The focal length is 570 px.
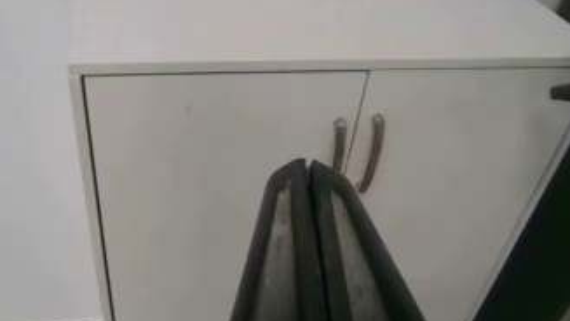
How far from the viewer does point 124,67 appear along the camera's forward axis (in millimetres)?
380

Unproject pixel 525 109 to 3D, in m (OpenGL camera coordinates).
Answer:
(0.207, 0.044, -0.508)

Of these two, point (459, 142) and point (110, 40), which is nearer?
point (110, 40)

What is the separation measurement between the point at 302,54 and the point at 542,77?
0.214m

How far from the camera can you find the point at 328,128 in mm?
457

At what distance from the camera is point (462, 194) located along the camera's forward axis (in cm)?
55.5

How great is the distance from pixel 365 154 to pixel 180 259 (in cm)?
18.6

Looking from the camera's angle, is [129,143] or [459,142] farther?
[459,142]

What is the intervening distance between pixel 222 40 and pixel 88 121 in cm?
11.2

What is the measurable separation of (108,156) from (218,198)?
0.323 ft

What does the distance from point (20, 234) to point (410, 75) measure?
57.7cm

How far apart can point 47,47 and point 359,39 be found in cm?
35.6

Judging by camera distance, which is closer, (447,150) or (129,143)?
(129,143)

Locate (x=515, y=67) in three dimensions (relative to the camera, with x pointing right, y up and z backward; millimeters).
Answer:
(185, 75, -477)

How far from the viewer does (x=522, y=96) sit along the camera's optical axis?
49.8 cm

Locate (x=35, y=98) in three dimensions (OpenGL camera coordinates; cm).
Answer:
(-28.6, 7.1, -65.0)

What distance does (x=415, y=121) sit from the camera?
0.481 meters

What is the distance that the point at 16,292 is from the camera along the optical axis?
0.822 metres

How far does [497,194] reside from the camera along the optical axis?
56.9 cm

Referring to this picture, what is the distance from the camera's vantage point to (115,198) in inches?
17.35

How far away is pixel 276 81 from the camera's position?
418mm
